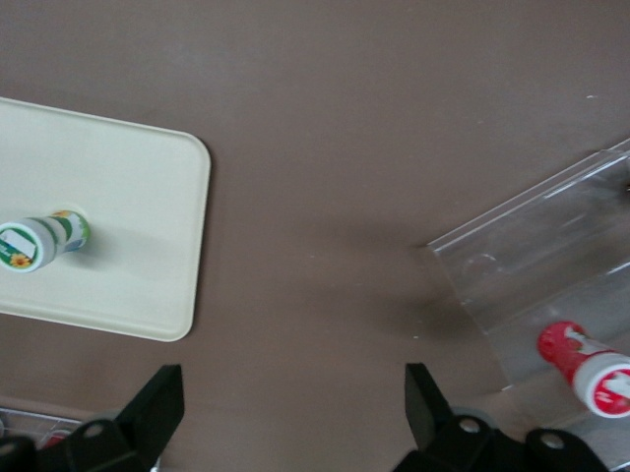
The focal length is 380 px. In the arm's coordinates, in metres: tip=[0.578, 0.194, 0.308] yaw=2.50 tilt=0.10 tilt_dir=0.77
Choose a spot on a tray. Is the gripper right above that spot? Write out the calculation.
Tray: pixel (137, 196)
Going straight down, the gripper lands at: (316, 222)
Gap right in the image ≈ -0.216 m
Gap up in the image ≈ 0.037 m
Image right, in the arm's axes = (cos(yaw), sin(yaw)) = (cos(2.50), sin(2.50)) = (-0.801, 0.598)
Image up, in the arm's axes = (-sin(yaw), cos(yaw)) = (-0.598, -0.801)
Move = gap right × image right + gap up × image up = -0.216 × (-0.801, 0.598) + 0.037 × (-0.598, -0.801) = (0.151, -0.159) m
Goal = tip + move = (0.578, 0.194) + (0.151, -0.159) = (0.729, 0.035) m
Length of the move = √(0.151² + (-0.159)²) = 0.219 m
Lined up (within 0.02 m)? 0.219 ≥ 0.02, so no
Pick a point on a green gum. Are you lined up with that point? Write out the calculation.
Green gum: pixel (38, 242)
Going straight down, the gripper lands at: (316, 222)
Gap right in the image ≈ -0.283 m
Gap up in the image ≈ 0.001 m
Image right, in the arm's axes = (cos(yaw), sin(yaw)) = (cos(2.50), sin(2.50)) = (-0.801, 0.598)
Image up, in the arm's axes = (-sin(yaw), cos(yaw)) = (-0.598, -0.801)
Move = gap right × image right + gap up × image up = -0.283 × (-0.801, 0.598) + 0.001 × (-0.598, -0.801) = (0.226, -0.170) m
Goal = tip + move = (0.578, 0.194) + (0.226, -0.170) = (0.804, 0.024) m
Length of the move = √(0.226² + (-0.170)²) = 0.283 m
Lined up (within 0.02 m)? 0.283 ≥ 0.02, so no
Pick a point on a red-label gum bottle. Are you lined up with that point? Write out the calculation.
Red-label gum bottle: pixel (589, 361)
Going straight down, the gripper lands at: (316, 222)
Gap right in the image ≈ 0.239 m
Gap up in the image ≈ -0.097 m
Image right, in the arm's axes = (cos(yaw), sin(yaw)) = (cos(2.50), sin(2.50)) = (-0.801, 0.598)
Image up, in the arm's axes = (-sin(yaw), cos(yaw)) = (-0.598, -0.801)
Move = gap right × image right + gap up × image up = 0.239 × (-0.801, 0.598) + (-0.097) × (-0.598, -0.801) = (-0.133, 0.221) m
Goal = tip + move = (0.578, 0.194) + (-0.133, 0.221) = (0.445, 0.415) m
Length of the move = √((-0.133)² + 0.221²) = 0.258 m
Lined up (within 0.02 m)? 0.258 ≥ 0.02, so no
